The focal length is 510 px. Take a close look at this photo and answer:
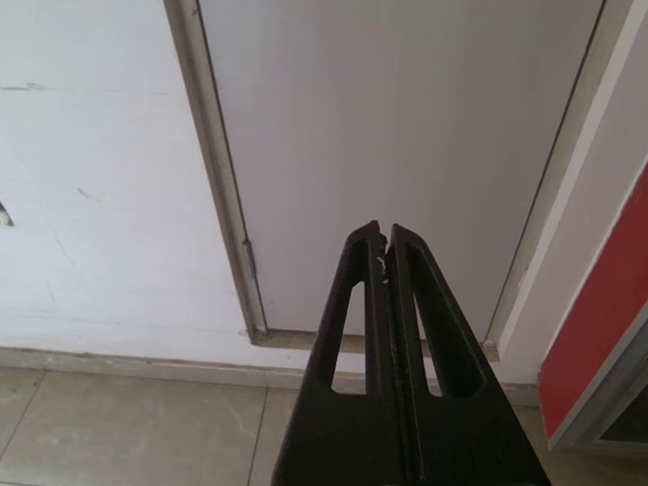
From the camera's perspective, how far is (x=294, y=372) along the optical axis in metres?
1.22

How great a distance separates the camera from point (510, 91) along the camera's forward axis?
69.1 centimetres

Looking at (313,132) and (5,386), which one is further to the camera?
(5,386)

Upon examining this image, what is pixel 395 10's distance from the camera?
63.3cm

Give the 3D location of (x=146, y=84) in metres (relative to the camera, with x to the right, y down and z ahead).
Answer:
(-0.243, -0.217, 0.713)

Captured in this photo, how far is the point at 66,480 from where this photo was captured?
1.13 m

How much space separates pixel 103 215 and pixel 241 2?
458 millimetres

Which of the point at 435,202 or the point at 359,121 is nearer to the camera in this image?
the point at 359,121

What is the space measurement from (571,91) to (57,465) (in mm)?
1262

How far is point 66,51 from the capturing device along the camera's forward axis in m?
0.69

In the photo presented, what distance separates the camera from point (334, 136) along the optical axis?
77.4 centimetres

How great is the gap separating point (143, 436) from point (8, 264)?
1.591 feet

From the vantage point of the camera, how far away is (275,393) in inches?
49.40

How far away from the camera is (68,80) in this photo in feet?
2.37

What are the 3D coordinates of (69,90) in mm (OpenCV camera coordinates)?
(-358, -214, 733)

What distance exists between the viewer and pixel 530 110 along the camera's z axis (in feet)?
2.32

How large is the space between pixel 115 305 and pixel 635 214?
988 mm

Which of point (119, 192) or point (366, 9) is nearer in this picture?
point (366, 9)

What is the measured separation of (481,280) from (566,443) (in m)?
0.35

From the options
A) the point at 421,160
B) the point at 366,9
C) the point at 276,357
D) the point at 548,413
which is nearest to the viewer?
the point at 366,9

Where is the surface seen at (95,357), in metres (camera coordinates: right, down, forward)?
(-0.561, 0.280, 1.259)

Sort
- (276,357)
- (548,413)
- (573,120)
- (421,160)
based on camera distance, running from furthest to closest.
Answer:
(276,357)
(548,413)
(421,160)
(573,120)

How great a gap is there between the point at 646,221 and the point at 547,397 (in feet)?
1.58
